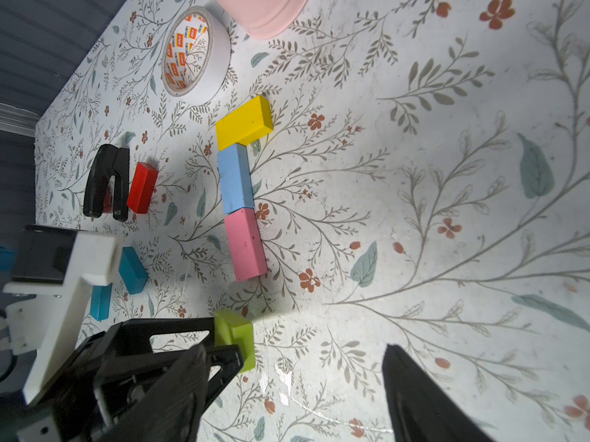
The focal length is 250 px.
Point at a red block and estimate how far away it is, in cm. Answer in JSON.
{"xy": [142, 187], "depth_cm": 33.0}
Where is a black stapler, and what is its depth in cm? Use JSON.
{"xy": [105, 180], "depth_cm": 35.3}
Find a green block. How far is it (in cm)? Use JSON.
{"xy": [236, 337], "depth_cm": 17.9}
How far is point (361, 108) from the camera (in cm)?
19.3
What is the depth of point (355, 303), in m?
0.189
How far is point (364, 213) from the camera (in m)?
0.188
